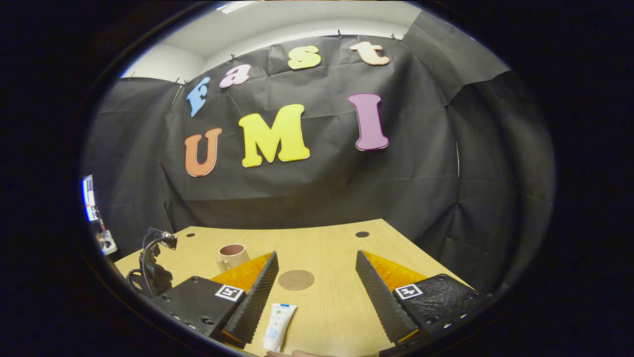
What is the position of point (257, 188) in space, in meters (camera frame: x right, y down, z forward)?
(-0.300, 0.028, 0.744)

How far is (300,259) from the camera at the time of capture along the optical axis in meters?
0.448

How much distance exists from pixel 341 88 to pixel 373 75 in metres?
0.198

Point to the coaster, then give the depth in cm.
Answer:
[296, 279], 33.9 cm

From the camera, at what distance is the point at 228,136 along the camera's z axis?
0.764m

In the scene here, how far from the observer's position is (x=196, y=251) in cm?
45.0

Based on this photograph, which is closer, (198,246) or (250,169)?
(198,246)

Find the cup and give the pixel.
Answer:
(232, 255)

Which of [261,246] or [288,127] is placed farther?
[288,127]

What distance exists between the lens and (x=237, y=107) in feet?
2.448

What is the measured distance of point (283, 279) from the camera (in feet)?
1.125

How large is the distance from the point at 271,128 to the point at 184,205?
0.830 meters

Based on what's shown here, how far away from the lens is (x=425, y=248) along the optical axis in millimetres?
626

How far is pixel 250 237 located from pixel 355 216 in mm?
505

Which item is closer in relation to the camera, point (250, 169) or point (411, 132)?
point (411, 132)

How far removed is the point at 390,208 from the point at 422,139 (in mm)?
404

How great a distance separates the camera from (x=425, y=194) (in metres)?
0.613

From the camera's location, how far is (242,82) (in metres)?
0.731

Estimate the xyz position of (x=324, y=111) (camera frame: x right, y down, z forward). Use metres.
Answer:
(0.029, -0.385, 0.684)

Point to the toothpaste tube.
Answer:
(279,320)
